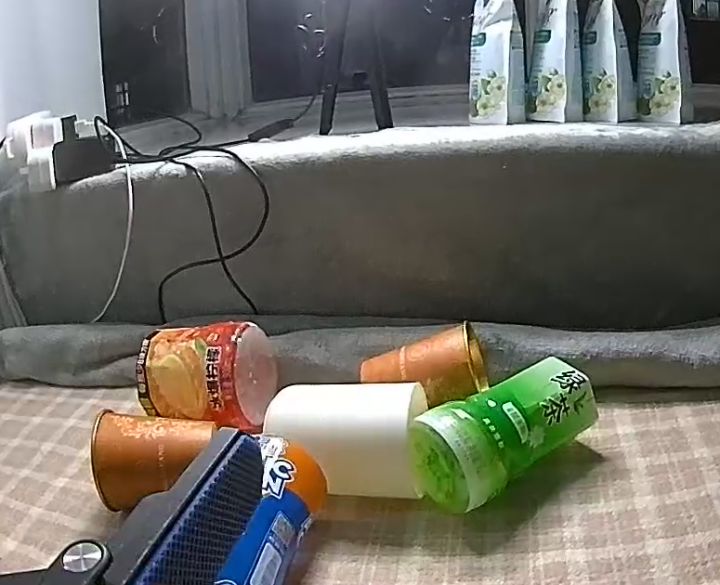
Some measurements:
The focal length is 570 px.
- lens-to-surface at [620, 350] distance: 39.6 cm
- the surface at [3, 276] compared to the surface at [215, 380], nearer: the surface at [215, 380]
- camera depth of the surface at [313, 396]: 35.7 cm
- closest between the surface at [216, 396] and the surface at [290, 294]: the surface at [216, 396]
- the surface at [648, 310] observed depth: 44.4 cm
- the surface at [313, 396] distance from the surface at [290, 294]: 17.5 cm
